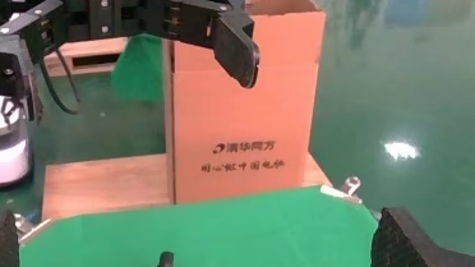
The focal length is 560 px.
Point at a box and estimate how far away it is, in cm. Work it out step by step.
Pixel: (236, 128)
Opposite edges: (168, 96), (315, 89)
Size in the image = √((315 - 168)² + (96 - 89)²) = 147 px
Real size ≈ 40.2 cm
Depth = focal length · real size / size in the image = 560 · 40.2 / 147 = 153.1 cm
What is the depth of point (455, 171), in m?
2.051
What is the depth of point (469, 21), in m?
3.335
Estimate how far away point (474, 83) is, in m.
2.649
